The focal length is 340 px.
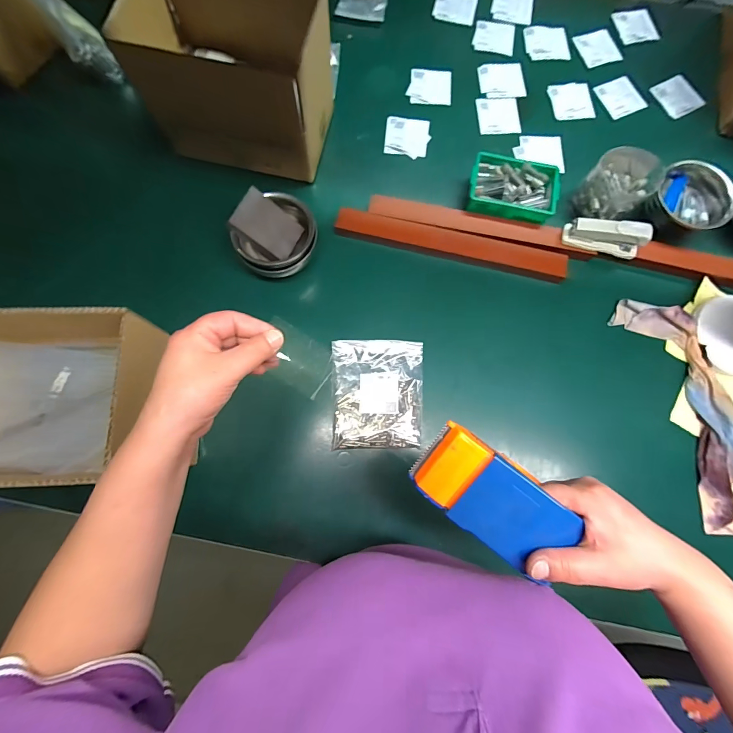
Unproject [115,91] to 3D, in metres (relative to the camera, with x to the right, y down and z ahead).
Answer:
(-0.490, -0.539, 0.670)

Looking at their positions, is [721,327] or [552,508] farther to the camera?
[721,327]

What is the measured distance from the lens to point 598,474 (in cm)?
56.7

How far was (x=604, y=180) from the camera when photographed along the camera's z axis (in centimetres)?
55.7

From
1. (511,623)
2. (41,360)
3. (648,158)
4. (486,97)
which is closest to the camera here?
(511,623)

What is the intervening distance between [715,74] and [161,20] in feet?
3.46

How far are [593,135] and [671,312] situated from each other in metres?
0.40

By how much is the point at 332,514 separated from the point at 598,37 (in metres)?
1.07

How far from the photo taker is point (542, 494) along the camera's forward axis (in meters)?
0.25

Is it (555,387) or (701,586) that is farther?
(555,387)

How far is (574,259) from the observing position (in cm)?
59.2

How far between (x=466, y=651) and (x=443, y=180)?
0.68 meters

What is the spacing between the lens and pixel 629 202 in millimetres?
571

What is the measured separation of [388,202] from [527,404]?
0.42 meters

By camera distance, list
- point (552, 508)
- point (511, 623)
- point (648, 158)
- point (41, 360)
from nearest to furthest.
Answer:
1. point (511, 623)
2. point (552, 508)
3. point (41, 360)
4. point (648, 158)

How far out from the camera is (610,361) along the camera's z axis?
1.932 feet

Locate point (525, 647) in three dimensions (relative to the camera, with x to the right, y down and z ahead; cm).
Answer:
(9.3, 16.4, 20.0)

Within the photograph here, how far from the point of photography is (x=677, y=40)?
28.50 inches

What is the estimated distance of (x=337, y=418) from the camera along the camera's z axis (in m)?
0.53

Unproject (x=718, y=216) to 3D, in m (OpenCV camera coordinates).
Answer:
(0.599, -0.255, 0.582)

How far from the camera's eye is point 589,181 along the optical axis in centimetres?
57.6

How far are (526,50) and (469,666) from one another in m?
1.00
